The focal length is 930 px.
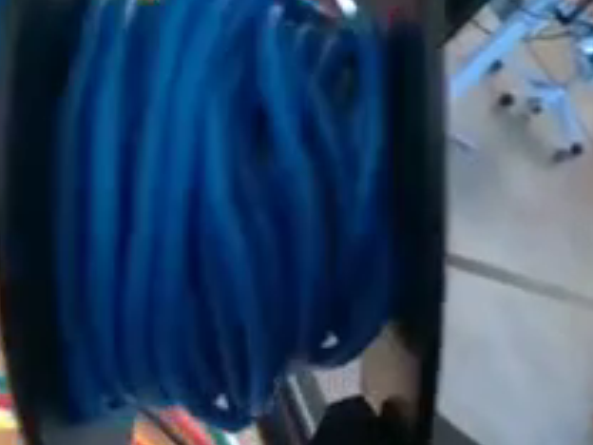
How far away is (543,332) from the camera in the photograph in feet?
10.67

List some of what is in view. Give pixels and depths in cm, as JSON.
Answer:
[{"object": "black spool", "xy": [215, 181], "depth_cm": 9.7}]

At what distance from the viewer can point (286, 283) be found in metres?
0.10

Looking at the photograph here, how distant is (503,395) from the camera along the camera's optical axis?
9.013ft

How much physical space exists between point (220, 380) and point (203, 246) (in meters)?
0.02

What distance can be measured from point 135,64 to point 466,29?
381.0 cm

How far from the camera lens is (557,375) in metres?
3.10

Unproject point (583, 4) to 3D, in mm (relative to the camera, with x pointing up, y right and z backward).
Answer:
(792, 1045, -3412)

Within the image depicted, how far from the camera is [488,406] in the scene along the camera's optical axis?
103.46 inches

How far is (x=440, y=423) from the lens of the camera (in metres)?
0.09

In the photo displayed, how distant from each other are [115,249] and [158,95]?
0.02m

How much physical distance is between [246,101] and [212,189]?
11 millimetres

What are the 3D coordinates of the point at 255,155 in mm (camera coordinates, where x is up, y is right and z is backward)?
(7, -4, -99)

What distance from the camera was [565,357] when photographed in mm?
3245

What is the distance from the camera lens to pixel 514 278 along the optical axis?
3391 millimetres
